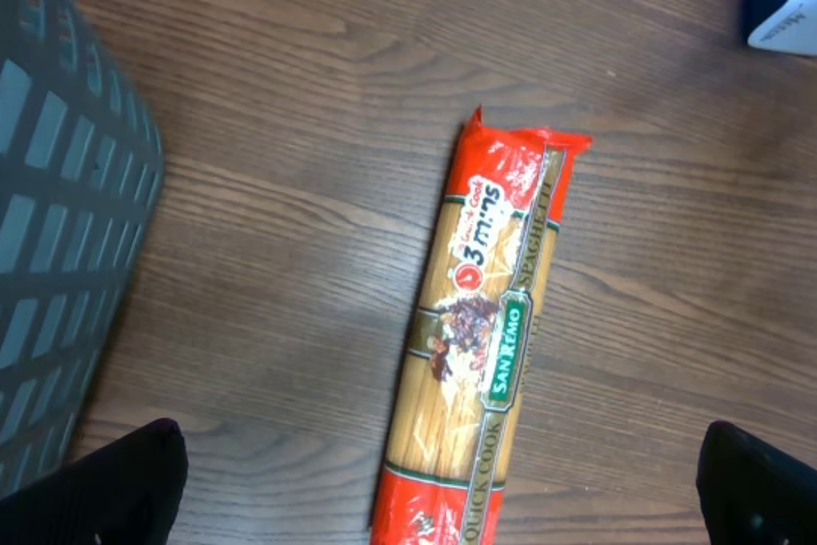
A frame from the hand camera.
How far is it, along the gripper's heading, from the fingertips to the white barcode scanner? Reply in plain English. The white barcode scanner is 0.343 metres ahead.
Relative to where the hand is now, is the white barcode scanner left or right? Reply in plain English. That's right.
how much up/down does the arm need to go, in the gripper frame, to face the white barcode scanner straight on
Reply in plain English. 0.078 metres up in the tool frame.
